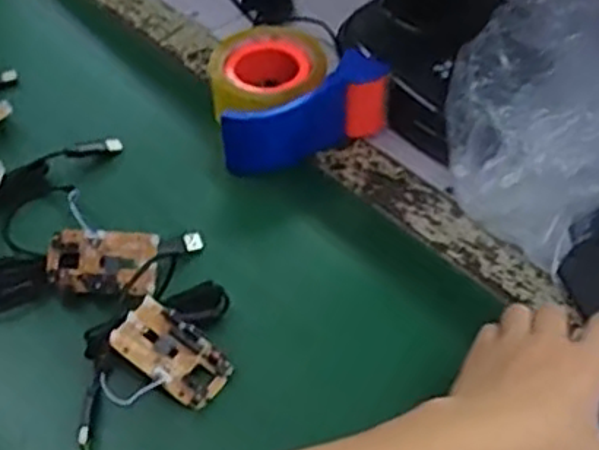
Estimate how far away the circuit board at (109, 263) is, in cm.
59.3
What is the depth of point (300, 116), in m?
0.655
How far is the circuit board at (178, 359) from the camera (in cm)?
55.1
